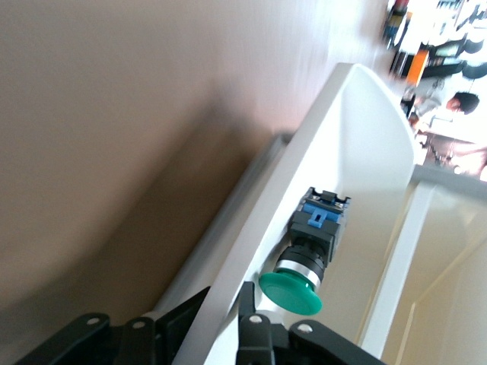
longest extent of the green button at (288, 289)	3.7 centimetres
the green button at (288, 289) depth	15.9 centimetres
